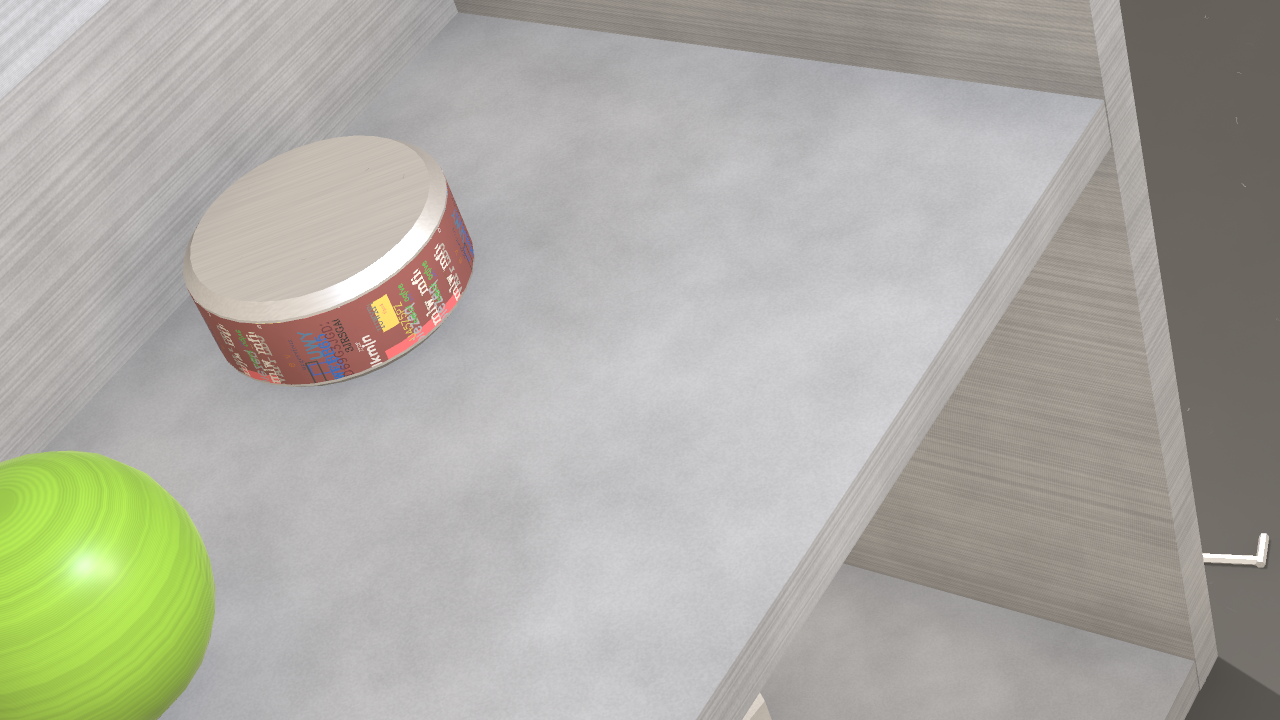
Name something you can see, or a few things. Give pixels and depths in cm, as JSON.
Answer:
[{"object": "hex key", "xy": [1242, 559], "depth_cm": 88.3}]

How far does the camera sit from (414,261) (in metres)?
0.646

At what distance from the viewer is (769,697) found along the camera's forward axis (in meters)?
0.878

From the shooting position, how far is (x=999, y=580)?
0.867 metres

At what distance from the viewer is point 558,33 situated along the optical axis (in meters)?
0.771

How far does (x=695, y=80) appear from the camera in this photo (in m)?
0.727

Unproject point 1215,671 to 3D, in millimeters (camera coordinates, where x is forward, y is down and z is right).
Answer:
(852, 120, 223)

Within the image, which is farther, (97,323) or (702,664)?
(97,323)

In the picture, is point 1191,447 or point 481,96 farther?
point 1191,447

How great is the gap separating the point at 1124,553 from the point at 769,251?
0.777 feet

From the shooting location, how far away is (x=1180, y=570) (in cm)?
80.2

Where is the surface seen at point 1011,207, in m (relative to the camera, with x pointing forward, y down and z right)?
(0.637, -0.044, 0.108)

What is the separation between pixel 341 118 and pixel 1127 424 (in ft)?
0.955

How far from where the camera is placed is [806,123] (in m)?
0.694

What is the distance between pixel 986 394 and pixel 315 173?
25.9cm

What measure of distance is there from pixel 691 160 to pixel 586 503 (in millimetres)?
146

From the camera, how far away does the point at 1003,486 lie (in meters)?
0.823
